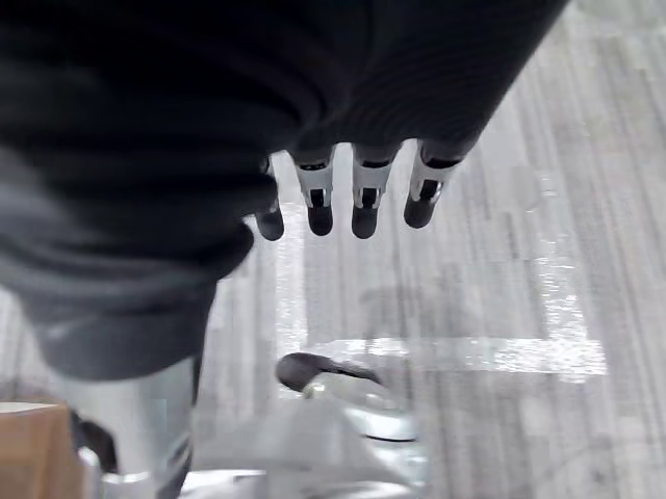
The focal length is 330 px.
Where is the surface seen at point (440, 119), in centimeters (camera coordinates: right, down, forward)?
(3.2, -3.8, 8.4)

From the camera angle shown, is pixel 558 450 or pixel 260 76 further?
pixel 558 450

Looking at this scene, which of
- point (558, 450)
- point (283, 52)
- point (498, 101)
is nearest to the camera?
point (283, 52)

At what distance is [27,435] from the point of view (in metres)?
0.56

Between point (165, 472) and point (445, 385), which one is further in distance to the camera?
point (445, 385)

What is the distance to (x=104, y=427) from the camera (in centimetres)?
7.2

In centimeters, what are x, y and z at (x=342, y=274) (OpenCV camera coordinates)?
(5.2, 1.8, 65.6)

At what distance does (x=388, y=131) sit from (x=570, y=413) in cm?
68.2

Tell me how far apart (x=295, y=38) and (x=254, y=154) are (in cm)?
2.0

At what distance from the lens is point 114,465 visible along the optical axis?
0.09 meters

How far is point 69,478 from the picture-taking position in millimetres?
623

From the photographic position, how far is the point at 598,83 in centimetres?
63.0

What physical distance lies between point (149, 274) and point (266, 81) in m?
0.04

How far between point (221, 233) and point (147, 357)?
28 millimetres

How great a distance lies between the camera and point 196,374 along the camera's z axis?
0.260 feet

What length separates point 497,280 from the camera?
23.70 inches

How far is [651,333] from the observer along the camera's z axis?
54.7cm

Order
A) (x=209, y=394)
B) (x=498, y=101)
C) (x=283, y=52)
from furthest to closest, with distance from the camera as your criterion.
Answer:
(x=209, y=394) → (x=498, y=101) → (x=283, y=52)

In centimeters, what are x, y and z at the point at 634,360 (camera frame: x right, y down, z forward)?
(53.4, 15.8, 54.6)

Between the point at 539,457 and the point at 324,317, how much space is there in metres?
0.43

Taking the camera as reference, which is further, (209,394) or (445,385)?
(209,394)

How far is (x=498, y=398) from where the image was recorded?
0.58 meters

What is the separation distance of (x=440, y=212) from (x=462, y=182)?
0.07 metres
